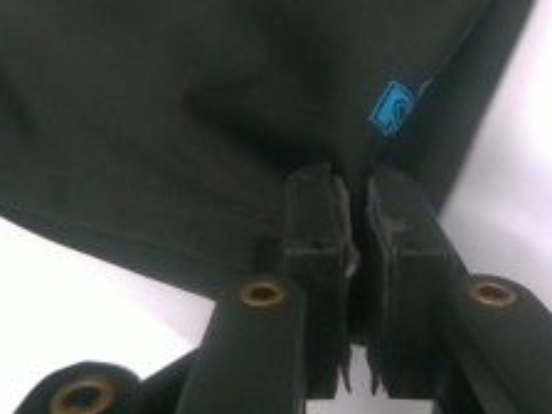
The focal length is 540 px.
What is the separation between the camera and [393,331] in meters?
0.077

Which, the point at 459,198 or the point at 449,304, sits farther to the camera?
the point at 459,198

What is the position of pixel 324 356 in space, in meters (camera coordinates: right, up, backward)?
(0.007, -0.022, -0.080)

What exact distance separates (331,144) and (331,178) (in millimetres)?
21

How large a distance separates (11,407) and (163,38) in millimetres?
117

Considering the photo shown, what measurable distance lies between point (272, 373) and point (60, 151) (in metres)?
0.128

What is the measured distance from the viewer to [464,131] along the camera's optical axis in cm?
13.1

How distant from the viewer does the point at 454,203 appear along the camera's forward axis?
0.143 m

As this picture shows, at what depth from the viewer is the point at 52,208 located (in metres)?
0.158

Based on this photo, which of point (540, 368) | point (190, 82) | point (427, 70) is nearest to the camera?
point (540, 368)

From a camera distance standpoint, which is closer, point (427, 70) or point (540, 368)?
point (540, 368)

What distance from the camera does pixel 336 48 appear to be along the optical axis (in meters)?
0.146

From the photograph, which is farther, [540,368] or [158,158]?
[158,158]

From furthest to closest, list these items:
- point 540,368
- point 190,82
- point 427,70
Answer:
point 190,82 > point 427,70 > point 540,368

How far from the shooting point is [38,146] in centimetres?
16.5

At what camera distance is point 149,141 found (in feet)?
0.514

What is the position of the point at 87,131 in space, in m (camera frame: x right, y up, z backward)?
(-0.057, 0.023, -0.163)

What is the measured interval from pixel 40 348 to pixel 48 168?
5.3 cm

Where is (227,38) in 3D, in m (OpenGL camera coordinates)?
(-0.015, 0.052, -0.163)

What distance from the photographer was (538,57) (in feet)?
0.504

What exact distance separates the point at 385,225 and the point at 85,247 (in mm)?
103

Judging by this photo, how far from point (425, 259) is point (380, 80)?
2.82 inches

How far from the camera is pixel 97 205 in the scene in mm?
153
